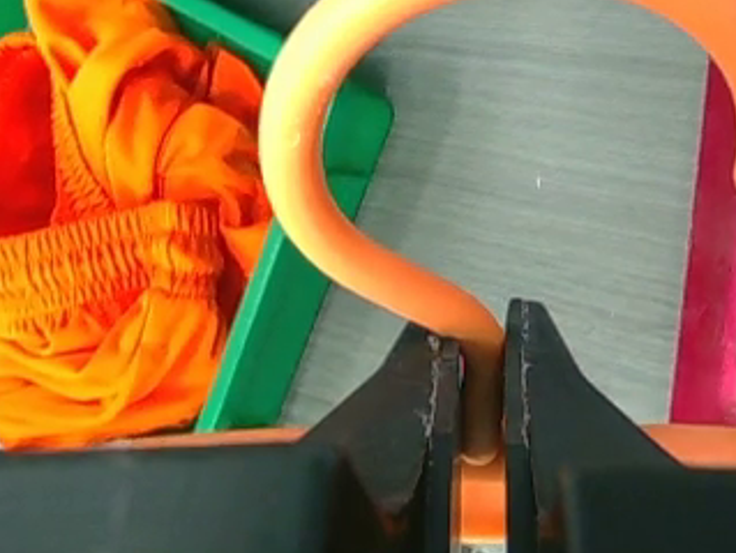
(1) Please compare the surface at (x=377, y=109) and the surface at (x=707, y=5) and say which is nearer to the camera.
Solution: It's the surface at (x=707, y=5).
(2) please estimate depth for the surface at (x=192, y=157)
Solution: Maybe 47.5 cm.
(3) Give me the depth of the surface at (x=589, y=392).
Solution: It's about 9.9 cm away.
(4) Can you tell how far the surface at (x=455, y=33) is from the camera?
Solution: Approximately 43.5 cm.
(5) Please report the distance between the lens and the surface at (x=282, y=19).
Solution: Somewhere near 51.0 cm.
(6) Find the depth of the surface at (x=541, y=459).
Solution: 8.1 cm, roughly.
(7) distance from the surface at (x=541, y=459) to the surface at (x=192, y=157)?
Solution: The distance is about 41.4 cm.
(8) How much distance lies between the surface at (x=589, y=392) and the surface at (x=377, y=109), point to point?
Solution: Straight line: 35.6 cm.
